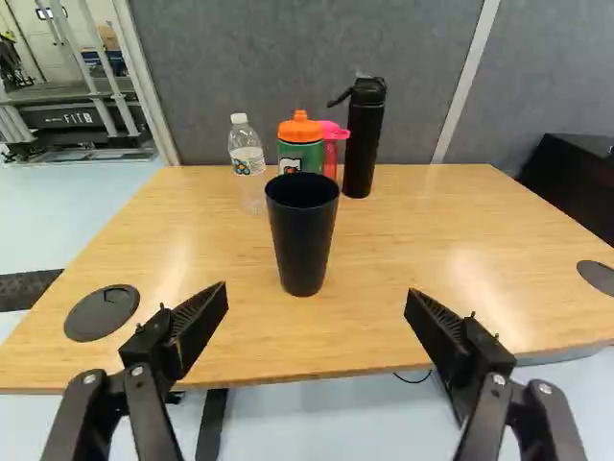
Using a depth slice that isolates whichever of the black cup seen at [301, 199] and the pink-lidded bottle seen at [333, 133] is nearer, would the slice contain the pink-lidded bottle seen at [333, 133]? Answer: No.
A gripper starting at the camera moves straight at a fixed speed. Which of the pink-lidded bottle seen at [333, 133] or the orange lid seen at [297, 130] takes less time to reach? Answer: The orange lid.
